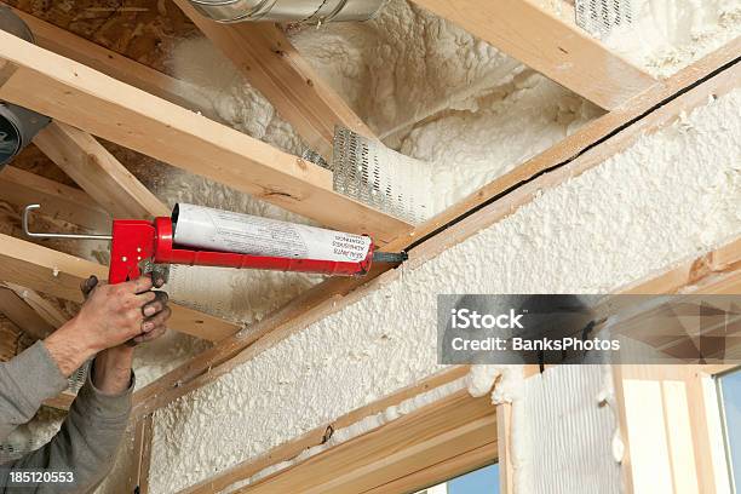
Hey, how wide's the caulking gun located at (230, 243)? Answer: about 0.2 feet
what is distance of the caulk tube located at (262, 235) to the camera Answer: about 6.6 feet
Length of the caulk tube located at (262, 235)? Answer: about 0.9 feet
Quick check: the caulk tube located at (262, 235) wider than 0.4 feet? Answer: no
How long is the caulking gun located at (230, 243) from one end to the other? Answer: about 1.7 feet
